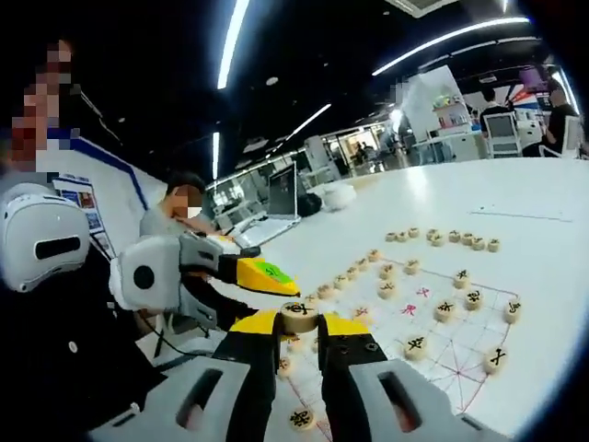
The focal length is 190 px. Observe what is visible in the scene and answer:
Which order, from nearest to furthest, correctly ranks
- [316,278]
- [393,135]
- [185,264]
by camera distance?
[185,264] < [316,278] < [393,135]

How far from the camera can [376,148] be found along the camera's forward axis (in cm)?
541.4

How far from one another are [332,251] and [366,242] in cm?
8.3

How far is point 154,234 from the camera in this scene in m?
0.76

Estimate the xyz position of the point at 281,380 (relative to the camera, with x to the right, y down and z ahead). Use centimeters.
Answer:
(-2.2, 18.7, 17.3)

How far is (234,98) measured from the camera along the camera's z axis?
2.90 metres

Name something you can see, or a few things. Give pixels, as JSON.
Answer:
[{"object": "board", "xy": [460, 336]}]

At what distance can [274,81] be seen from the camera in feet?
9.43

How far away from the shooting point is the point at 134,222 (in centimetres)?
211.6

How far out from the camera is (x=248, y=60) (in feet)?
6.84

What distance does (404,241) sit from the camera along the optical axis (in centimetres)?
35.4

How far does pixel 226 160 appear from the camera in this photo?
17.598ft

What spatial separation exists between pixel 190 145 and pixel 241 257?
4.59 m

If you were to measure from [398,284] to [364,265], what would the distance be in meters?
0.09

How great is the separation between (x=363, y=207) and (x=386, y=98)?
568.6 cm

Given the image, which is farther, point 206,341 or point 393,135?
point 393,135

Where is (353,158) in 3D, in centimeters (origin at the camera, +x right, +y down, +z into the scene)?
(169.2, -197.7, 566.2)

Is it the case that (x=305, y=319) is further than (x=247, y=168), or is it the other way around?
(x=247, y=168)
